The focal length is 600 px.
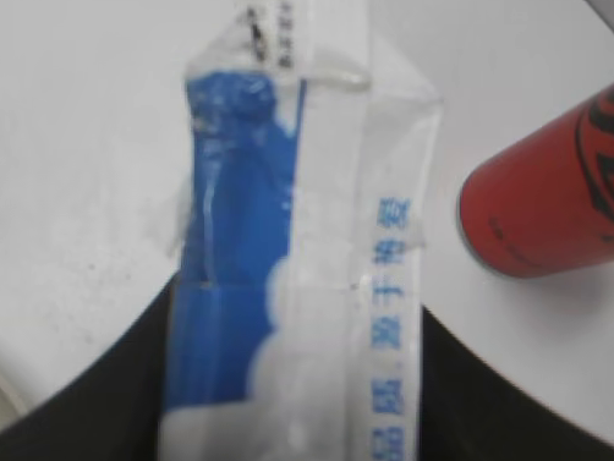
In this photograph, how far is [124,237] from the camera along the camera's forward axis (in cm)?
23.3

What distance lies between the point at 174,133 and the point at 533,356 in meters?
0.179

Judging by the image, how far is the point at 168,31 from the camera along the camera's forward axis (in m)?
0.257

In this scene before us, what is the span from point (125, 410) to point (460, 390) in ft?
0.138

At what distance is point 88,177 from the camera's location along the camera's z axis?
0.237 metres

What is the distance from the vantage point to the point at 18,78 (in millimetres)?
245

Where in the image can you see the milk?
(300, 290)

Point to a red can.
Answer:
(575, 185)

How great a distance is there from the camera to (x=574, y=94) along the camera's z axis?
301mm

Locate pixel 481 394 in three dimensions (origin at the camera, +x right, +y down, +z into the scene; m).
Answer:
(0.022, 0.021, 0.079)

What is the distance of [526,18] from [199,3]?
166 mm

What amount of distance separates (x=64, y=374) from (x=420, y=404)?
175mm

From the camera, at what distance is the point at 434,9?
29.5 centimetres

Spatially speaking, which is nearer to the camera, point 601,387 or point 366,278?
point 366,278

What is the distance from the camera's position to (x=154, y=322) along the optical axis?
3.81 inches

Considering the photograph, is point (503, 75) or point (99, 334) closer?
point (99, 334)

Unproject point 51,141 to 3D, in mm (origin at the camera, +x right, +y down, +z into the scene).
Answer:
(-103, -36, 240)

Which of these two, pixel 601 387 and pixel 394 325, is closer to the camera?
pixel 394 325

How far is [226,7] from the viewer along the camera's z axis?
264mm
